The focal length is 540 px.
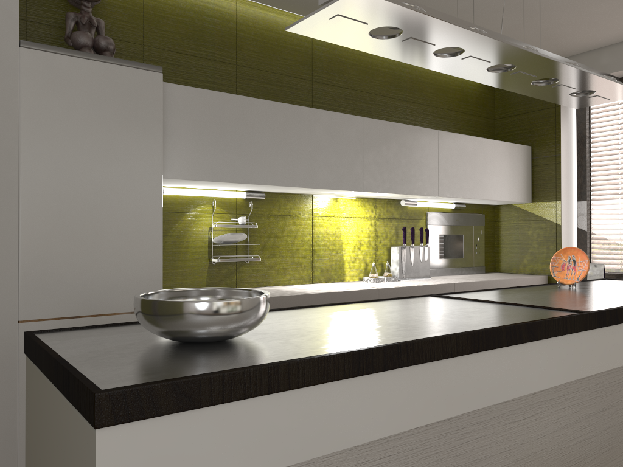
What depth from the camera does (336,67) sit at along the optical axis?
3414 millimetres

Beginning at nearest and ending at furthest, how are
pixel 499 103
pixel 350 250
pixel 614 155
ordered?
pixel 350 250 < pixel 499 103 < pixel 614 155

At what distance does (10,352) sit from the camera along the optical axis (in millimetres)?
1922

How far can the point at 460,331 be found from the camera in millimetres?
1361

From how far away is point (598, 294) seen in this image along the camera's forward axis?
2257 mm

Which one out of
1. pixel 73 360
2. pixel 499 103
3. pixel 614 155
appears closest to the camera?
pixel 73 360

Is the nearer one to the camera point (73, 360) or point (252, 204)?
point (73, 360)

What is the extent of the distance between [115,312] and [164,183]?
2.45 ft

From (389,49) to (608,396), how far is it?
161 centimetres

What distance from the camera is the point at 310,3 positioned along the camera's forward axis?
300cm

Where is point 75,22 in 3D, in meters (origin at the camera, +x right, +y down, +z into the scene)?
(-1.04, -0.93, 2.36)

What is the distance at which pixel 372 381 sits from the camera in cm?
113

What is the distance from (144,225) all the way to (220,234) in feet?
2.44

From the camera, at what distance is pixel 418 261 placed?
11.9 feet

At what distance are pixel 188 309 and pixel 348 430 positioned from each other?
1.34 ft

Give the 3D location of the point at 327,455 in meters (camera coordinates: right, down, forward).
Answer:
(0.04, 0.54, 1.32)

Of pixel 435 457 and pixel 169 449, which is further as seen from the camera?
pixel 435 457

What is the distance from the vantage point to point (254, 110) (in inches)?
105

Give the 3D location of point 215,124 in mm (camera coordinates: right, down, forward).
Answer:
(-453, -514, 2553)

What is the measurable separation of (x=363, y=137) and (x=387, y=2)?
1682 millimetres

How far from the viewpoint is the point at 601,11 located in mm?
3097

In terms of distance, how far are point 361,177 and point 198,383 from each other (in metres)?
2.31

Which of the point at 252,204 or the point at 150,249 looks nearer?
the point at 150,249
